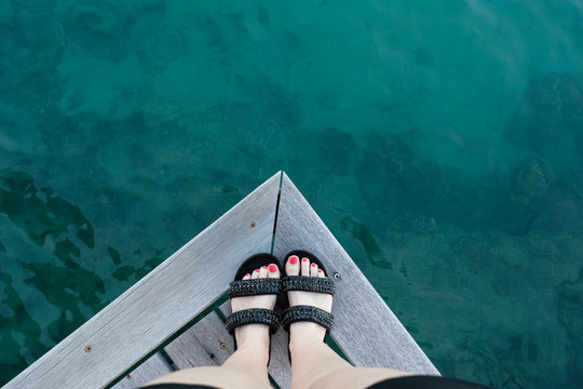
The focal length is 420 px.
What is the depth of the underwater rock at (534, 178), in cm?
238.1
